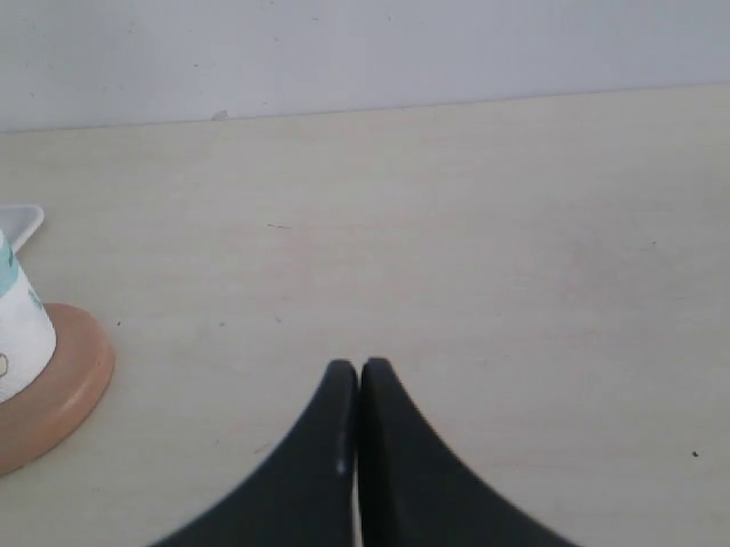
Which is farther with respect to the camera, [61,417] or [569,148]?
[569,148]

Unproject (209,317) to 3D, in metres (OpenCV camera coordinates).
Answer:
(-0.107, 0.046, 0.391)

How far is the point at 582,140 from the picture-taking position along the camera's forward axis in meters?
0.55

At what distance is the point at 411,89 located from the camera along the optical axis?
65.0 cm

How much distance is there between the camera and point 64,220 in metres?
0.52

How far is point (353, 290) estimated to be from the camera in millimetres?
400

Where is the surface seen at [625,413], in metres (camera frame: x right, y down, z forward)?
(0.138, 0.086, 0.298)

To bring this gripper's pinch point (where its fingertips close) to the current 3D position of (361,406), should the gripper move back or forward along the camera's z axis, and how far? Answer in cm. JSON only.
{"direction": "back", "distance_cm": 2.3}

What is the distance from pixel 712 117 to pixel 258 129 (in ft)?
1.56

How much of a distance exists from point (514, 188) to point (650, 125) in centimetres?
18.2

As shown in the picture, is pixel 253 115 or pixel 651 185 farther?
pixel 253 115

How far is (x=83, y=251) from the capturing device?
0.47 metres

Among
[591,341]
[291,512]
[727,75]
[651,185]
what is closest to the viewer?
[291,512]

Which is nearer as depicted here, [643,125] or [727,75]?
[643,125]

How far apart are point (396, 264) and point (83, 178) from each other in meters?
0.37

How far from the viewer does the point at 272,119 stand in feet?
2.20

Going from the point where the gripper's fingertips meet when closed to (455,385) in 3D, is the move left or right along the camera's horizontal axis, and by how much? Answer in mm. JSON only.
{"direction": "right", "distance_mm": 54}

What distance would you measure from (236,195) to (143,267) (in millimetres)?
118

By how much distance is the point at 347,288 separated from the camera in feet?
1.32

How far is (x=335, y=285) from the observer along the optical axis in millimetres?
406

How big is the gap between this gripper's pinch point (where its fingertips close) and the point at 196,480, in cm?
20.8

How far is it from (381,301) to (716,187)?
0.30m

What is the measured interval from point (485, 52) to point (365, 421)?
59.6 cm

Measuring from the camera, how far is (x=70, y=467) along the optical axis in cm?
30.3

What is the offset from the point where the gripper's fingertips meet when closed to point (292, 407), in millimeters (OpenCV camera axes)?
(-40, 57, 201)

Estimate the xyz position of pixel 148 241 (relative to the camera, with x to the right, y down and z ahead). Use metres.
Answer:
(-0.181, -0.008, 0.477)

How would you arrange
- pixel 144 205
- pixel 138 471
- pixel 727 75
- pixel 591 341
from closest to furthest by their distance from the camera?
pixel 138 471 → pixel 591 341 → pixel 144 205 → pixel 727 75
